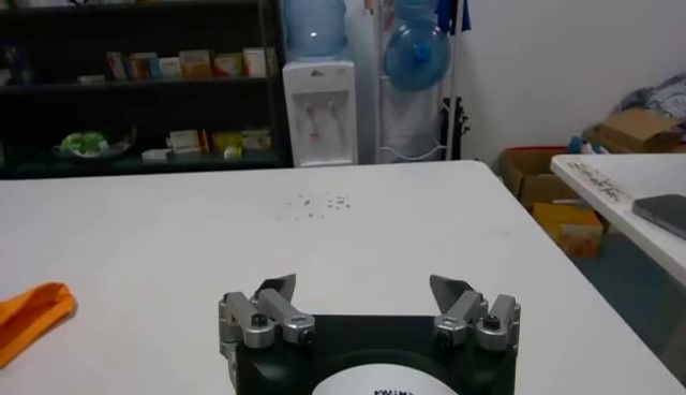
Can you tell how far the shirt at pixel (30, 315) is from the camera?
roughly 374 mm

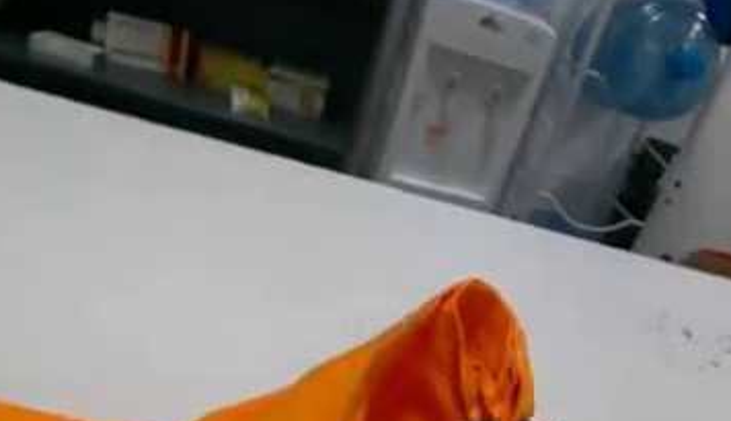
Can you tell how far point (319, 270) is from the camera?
roughly 522 mm

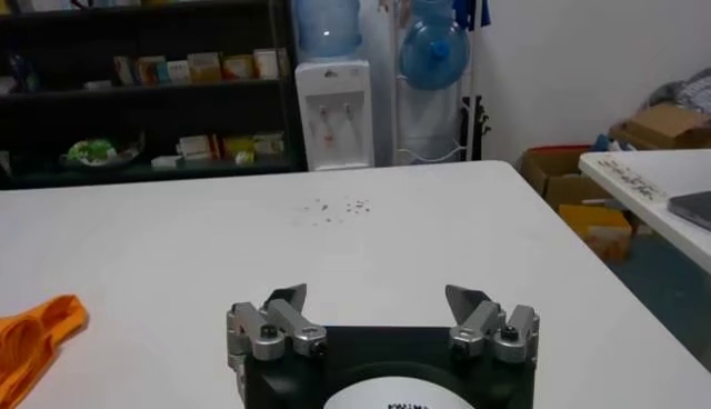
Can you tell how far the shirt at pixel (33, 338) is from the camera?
roughly 347 mm

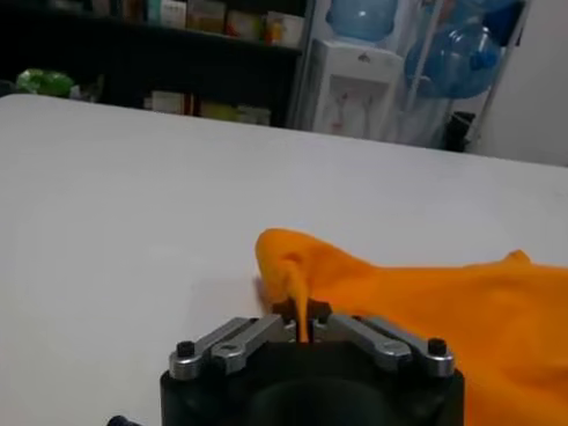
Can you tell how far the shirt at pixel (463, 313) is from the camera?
roughly 266 mm

